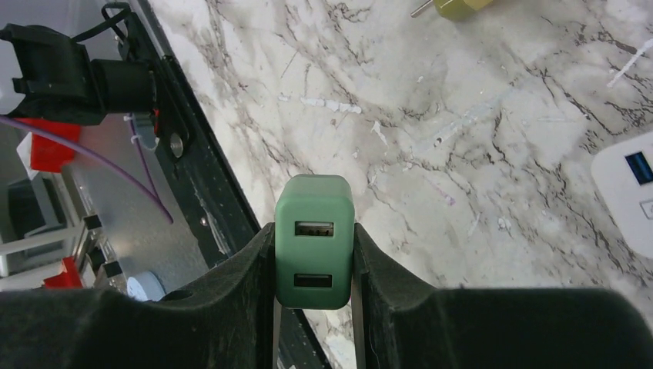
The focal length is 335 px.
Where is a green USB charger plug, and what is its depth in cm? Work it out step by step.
Pixel: (314, 231)
Endpoints: (275, 242), (352, 242)
Size in pixels = 352 - 275 = 77 px
Actual size ≈ 2.6 cm
Depth = focal length * actual size / size in pixels = 335 * 2.6 / 77 = 11.3 cm
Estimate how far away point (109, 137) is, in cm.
58.0
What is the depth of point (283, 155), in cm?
30.2
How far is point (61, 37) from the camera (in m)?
0.33
